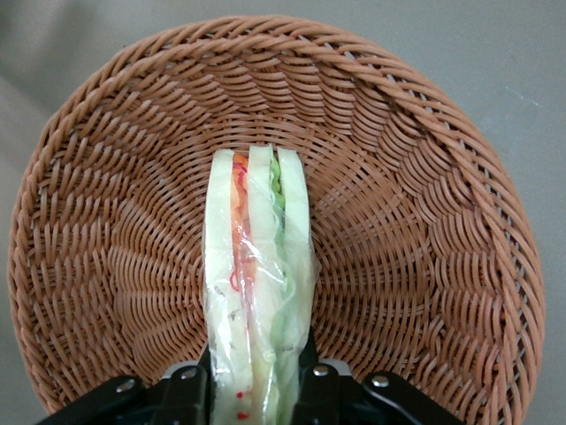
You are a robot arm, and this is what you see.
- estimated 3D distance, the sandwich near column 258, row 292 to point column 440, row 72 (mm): 168
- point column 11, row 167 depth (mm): 273
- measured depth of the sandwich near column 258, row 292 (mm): 138
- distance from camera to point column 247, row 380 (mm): 124
